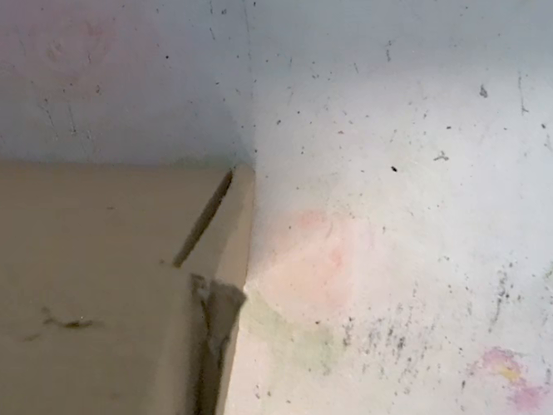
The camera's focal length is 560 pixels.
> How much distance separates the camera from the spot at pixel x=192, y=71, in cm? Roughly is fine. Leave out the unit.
27
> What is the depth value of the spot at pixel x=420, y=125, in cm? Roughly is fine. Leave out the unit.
27
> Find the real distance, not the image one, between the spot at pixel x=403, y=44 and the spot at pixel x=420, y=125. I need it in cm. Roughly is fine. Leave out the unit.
4
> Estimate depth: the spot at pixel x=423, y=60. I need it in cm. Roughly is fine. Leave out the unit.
27
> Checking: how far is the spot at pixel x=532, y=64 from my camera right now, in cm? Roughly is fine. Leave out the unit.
27
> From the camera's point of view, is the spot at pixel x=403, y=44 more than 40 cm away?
no
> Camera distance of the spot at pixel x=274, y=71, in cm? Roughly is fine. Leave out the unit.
27
